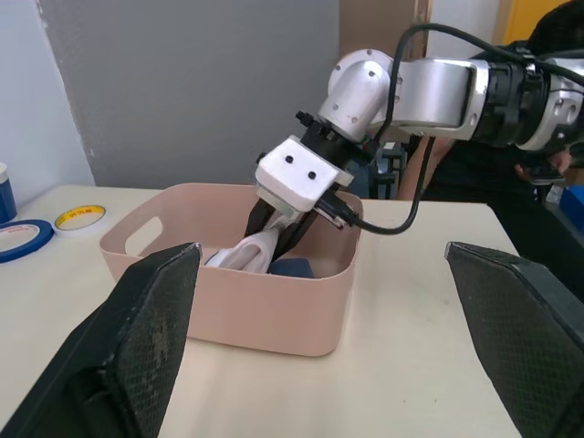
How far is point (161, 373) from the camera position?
2.80 inches

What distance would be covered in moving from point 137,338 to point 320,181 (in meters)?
0.216

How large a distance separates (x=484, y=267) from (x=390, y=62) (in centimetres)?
25.0

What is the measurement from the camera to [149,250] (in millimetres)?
405

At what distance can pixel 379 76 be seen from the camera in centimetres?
28.1

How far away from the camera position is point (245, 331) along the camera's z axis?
31.7cm

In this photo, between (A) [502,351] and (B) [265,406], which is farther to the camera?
(B) [265,406]

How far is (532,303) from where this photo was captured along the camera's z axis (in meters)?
0.067

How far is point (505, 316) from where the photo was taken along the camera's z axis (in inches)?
2.98

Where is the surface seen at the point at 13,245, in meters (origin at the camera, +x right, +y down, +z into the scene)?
(-0.404, 0.040, 0.529)

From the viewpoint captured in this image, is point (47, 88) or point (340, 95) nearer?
point (340, 95)

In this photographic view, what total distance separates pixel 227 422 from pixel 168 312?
0.777 feet

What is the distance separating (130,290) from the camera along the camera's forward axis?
0.069 meters

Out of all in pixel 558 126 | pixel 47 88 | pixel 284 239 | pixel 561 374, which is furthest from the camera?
pixel 47 88

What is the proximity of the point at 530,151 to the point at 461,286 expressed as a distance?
254 mm

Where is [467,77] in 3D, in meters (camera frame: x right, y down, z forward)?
(0.134, -0.107, 0.273)

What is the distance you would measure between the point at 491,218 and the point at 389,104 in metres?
0.319

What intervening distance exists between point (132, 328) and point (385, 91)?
27.3 centimetres

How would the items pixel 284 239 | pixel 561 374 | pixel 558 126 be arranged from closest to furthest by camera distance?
pixel 561 374 < pixel 558 126 < pixel 284 239

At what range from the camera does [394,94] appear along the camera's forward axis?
28.8 cm

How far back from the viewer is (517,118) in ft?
0.893

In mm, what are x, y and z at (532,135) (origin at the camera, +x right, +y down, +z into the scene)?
(187, -64, 277)

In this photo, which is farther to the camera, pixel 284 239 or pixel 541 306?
pixel 284 239
